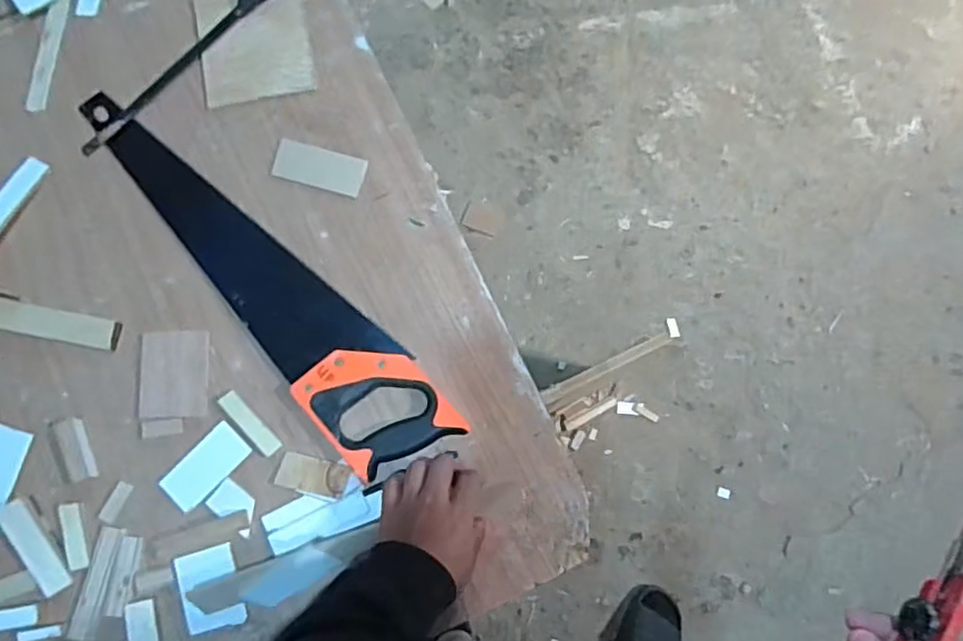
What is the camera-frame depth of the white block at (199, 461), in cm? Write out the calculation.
Opposite edges: (171, 501), (238, 434)
Actual span across the line of sight ≈ 9.4 cm
Span in pixels = √((238 − 171)² + (501 − 434)²) = 95 px
Focal length ≈ 670 px
Depth = focal length × actual span / span in pixels = 670 × 9.4 / 95 = 66.3 cm
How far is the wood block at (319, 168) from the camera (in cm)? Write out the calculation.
Opposite edges: (275, 155), (364, 181)
Actual span across the line of sight ≈ 9.9 cm
Span in pixels = √((364 − 275)² + (181 − 155)²) = 93 px
Depth = focal length × actual span / span in pixels = 670 × 9.9 / 93 = 71.3 cm
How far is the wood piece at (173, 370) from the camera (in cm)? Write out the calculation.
Opposite edges: (173, 330), (173, 419)
Actual span across the line of sight ≈ 8.9 cm
Span in pixels = 419 − 330 = 89 px
Depth = focal length × actual span / span in pixels = 670 × 8.9 / 89 = 67.0 cm
